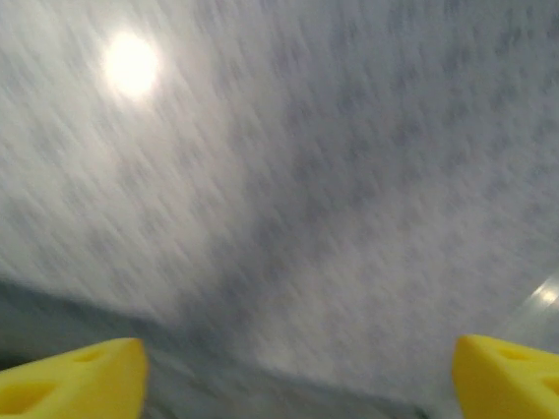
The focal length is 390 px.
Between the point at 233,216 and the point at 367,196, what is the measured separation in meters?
0.231

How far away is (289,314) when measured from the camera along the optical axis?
2.466ft

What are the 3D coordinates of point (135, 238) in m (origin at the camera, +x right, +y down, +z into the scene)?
(-0.233, 0.047, 0.630)

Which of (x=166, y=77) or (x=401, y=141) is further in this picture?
(x=401, y=141)

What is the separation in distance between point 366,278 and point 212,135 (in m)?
0.400

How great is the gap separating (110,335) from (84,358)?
0.670m

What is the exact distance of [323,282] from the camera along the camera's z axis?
73.1 centimetres

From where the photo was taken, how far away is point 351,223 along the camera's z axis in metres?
0.682

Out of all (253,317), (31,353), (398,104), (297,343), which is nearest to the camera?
(31,353)

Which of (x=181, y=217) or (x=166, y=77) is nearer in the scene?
(x=166, y=77)

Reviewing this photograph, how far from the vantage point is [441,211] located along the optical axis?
2.302ft

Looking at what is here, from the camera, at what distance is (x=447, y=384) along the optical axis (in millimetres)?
937

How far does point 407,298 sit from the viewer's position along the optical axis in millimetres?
784

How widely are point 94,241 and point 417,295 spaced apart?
61.4 cm

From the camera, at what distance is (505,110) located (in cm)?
63.1

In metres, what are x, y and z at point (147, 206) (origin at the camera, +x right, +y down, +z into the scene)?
(-0.206, -0.005, 0.607)

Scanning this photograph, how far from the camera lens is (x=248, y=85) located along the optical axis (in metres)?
0.549

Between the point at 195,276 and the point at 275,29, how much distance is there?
418 mm

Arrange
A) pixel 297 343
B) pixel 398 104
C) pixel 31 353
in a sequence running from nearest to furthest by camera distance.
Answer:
pixel 31 353
pixel 398 104
pixel 297 343

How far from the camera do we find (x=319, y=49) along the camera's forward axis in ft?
1.783

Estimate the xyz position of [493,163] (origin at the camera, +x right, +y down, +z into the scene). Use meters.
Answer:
(0.381, -0.081, 0.673)

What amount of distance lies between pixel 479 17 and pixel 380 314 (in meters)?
0.559

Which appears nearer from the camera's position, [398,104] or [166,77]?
[166,77]
